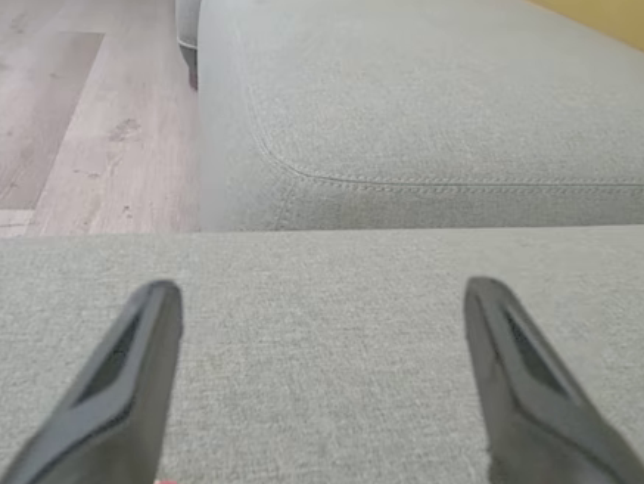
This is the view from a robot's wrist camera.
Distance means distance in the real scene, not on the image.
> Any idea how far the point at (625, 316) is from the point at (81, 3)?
About 251.8 centimetres.
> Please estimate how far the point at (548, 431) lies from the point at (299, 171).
About 46.0 centimetres.
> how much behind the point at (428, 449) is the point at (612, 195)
About 33.9 centimetres.
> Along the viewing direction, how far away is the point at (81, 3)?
About 246.2 centimetres.
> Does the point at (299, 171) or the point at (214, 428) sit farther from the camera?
The point at (299, 171).
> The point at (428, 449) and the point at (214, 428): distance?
About 6.3 centimetres.
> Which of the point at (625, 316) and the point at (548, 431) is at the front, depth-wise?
The point at (548, 431).
